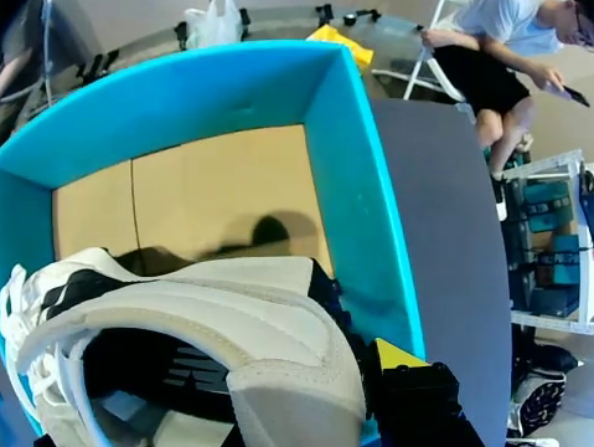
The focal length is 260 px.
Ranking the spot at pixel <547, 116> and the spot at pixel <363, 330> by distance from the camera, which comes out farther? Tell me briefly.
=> The spot at pixel <547, 116> is the farther one.
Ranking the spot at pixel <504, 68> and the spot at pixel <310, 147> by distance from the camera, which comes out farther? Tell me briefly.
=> The spot at pixel <504, 68> is the farther one.
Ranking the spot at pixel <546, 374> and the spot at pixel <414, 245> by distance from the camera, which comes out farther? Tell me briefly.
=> The spot at pixel <546, 374> is the farther one.
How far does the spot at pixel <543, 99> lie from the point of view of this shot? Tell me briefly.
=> The depth is 106.5 cm.
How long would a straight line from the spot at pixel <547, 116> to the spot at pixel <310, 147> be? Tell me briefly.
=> Roughly 197.4 cm.
